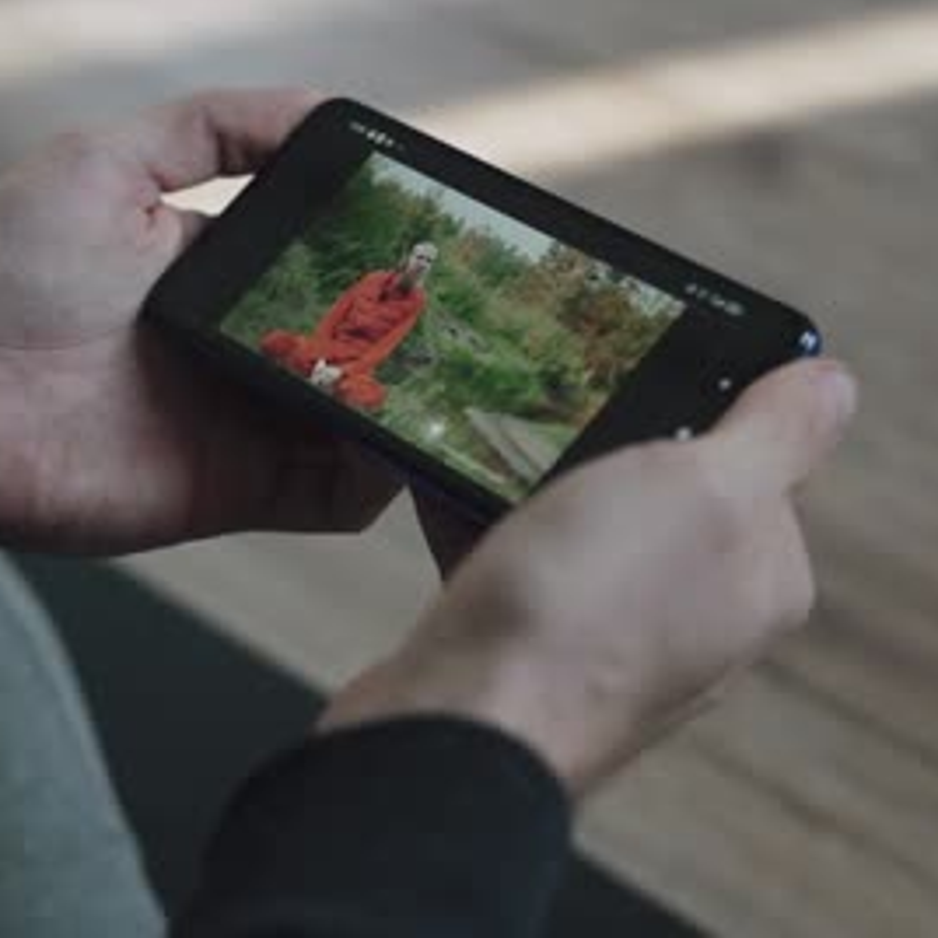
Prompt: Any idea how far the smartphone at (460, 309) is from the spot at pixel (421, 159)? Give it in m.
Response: 0.052 m

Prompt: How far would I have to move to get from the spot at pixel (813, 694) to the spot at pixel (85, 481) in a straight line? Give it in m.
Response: 0.339 m

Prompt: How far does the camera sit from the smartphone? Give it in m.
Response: 0.726 m

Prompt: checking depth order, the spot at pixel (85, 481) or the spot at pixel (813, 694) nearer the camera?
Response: the spot at pixel (85, 481)

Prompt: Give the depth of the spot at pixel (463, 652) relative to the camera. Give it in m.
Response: 0.612 m

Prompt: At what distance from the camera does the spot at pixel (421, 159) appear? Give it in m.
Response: 0.755 m

